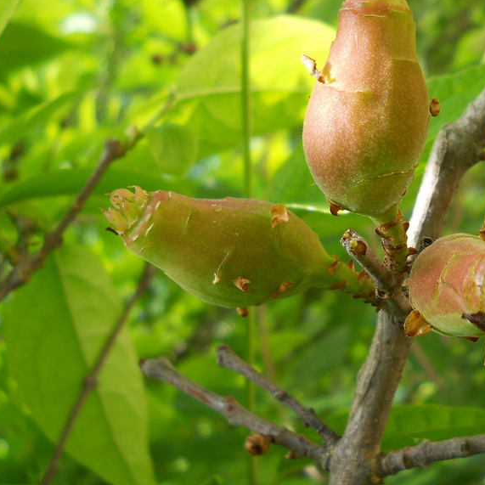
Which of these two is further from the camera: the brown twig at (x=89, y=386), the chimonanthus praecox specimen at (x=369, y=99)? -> It would be the brown twig.
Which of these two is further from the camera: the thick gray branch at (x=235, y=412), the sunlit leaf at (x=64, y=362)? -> It would be the sunlit leaf.
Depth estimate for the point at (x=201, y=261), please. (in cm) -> Its depth is about 12.4 cm.
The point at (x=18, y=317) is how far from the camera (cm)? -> Close to 20.3 cm.
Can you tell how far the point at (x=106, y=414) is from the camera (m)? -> Close to 0.206 m.
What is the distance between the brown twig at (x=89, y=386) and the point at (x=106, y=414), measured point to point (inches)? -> Around 0.3 in, point to point.
